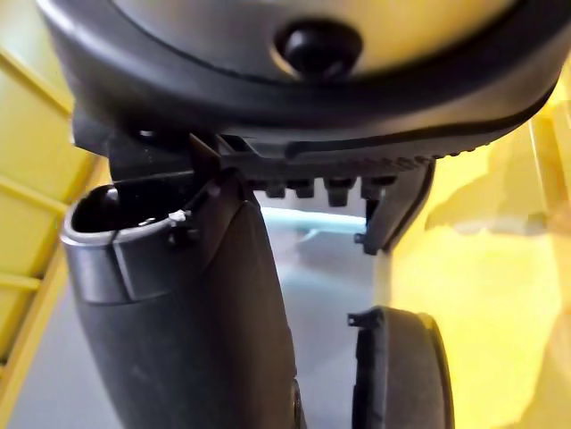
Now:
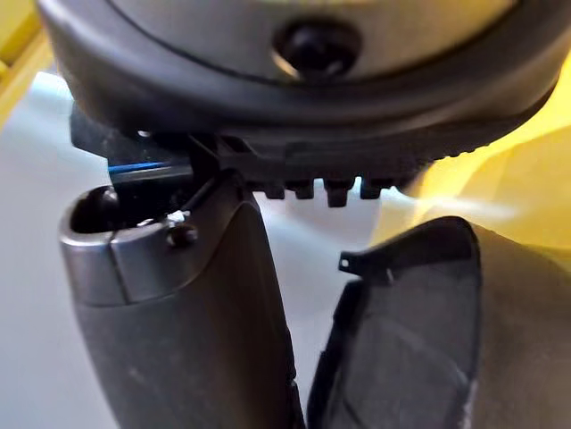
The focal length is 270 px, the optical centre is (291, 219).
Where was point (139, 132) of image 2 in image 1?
on the gripper
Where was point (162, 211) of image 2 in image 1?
on the gripper
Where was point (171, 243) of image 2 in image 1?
on the gripper
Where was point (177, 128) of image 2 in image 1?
on the gripper
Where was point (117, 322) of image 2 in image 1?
on the gripper
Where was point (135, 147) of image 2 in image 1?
on the gripper
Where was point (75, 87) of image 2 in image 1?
on the gripper
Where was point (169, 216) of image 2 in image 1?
on the gripper
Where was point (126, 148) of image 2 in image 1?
on the gripper
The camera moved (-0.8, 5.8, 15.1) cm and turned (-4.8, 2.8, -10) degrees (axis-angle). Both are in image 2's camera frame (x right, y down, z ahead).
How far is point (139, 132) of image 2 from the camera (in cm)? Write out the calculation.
Same point in image 1: it moves with the camera, so can't triangulate
Depth by eye: about 6.7 cm
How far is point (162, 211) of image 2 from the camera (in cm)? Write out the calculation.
Same point in image 1: it moves with the camera, so can't triangulate
Depth by eye: about 7.0 cm
